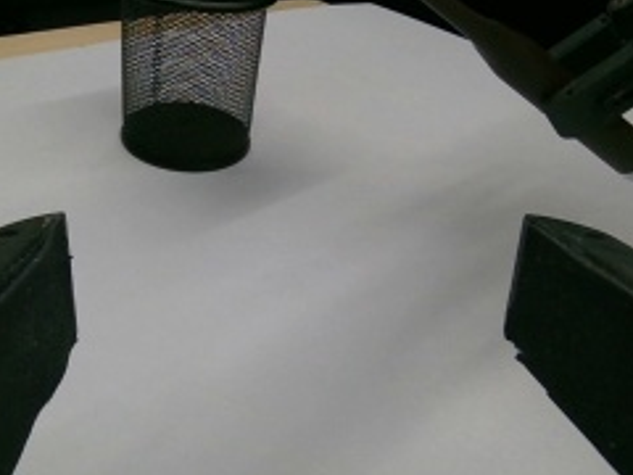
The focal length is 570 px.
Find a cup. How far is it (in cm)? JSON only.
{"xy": [196, 3], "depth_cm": 28.0}
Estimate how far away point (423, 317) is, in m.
0.271
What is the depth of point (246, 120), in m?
0.348
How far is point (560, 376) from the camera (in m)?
0.090
